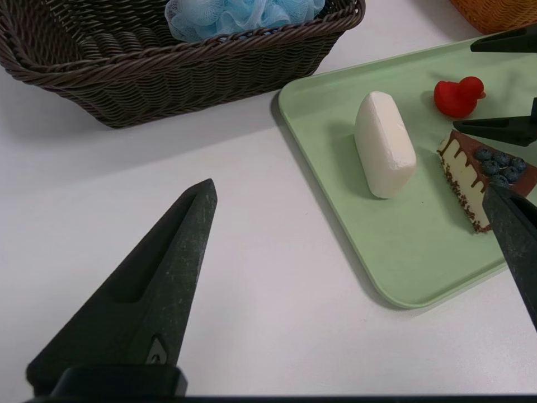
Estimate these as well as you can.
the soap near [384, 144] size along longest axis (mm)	94
